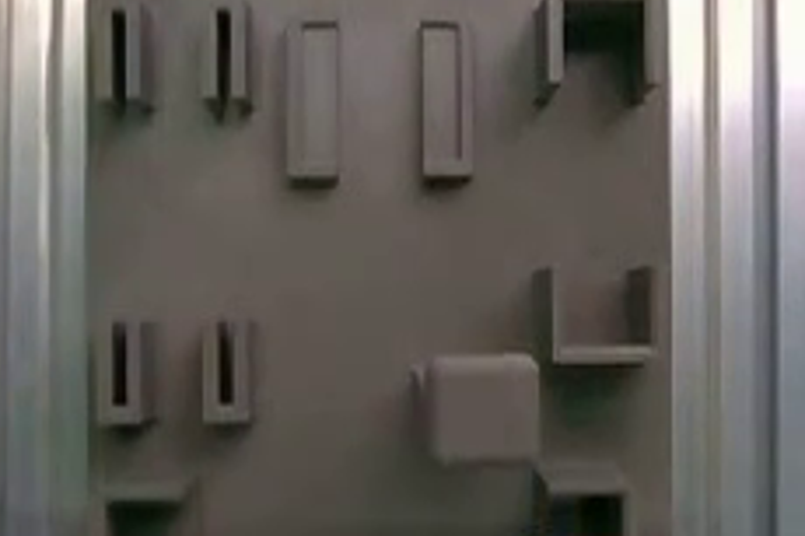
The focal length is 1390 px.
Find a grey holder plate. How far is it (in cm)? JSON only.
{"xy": [383, 194], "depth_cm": 48.9}
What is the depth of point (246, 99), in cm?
48.3
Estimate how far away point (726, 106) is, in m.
0.508
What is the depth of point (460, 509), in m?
0.491
